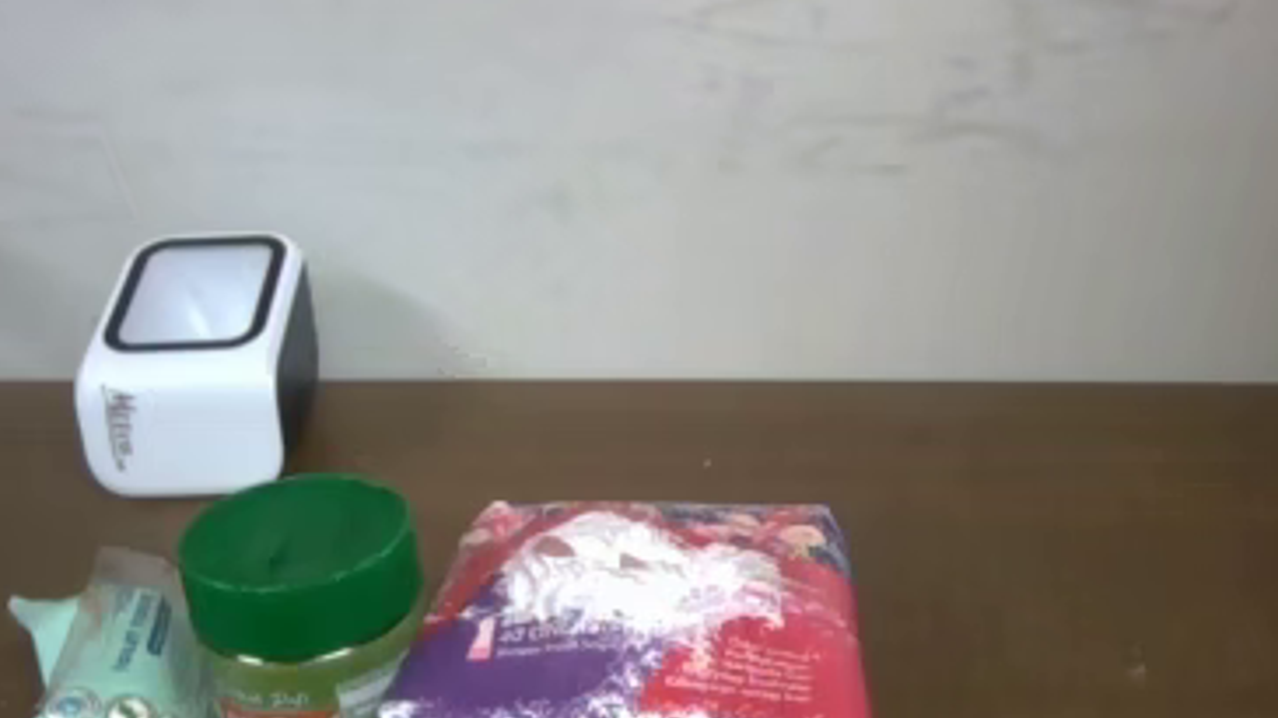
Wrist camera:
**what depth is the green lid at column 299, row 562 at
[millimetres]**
Estimated at 310 mm.

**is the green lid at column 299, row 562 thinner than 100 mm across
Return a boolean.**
True

